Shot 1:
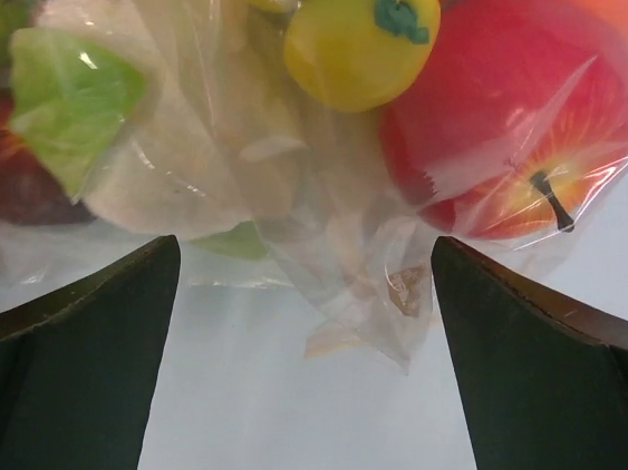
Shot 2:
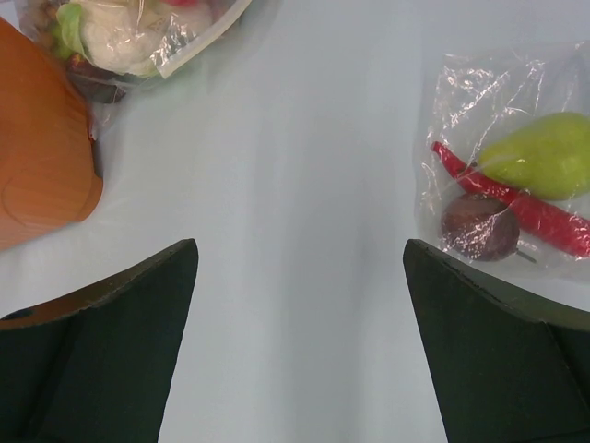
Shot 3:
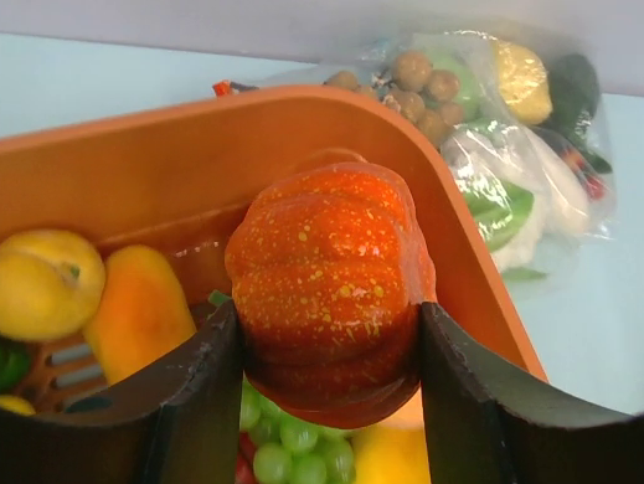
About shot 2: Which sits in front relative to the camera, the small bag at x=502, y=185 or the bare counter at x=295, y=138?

small bag

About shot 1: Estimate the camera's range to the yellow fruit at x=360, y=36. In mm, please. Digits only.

145

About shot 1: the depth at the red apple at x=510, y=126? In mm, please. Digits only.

156

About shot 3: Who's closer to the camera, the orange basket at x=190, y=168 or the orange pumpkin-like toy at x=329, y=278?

orange pumpkin-like toy

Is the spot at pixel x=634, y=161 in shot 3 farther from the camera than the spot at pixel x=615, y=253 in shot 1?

Yes

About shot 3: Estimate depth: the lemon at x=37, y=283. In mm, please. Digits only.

255

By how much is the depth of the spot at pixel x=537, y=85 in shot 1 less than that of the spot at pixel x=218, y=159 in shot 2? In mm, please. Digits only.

291

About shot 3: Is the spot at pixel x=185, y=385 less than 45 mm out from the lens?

No

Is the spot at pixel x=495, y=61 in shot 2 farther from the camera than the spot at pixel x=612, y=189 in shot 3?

No

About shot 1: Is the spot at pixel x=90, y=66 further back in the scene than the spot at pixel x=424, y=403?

No

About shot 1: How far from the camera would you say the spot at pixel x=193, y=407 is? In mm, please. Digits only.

229

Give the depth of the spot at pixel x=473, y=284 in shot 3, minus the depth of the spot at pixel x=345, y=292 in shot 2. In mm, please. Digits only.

-124

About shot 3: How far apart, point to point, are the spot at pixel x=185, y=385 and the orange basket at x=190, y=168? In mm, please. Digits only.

215

